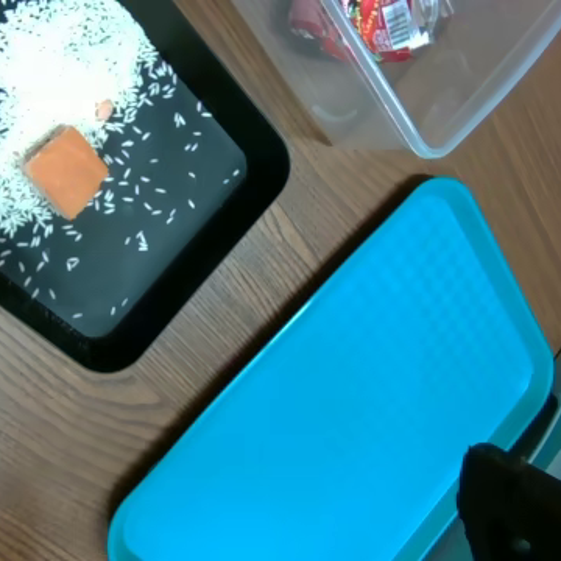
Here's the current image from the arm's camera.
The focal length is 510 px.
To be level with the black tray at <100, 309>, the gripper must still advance 21.8 cm.
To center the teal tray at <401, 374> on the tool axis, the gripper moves 16.1 cm to the right and 20.2 cm down.
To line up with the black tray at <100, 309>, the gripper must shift left.
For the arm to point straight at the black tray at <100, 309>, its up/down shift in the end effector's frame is 8.9 cm down.
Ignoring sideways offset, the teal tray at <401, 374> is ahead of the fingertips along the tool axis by 30.0 cm.
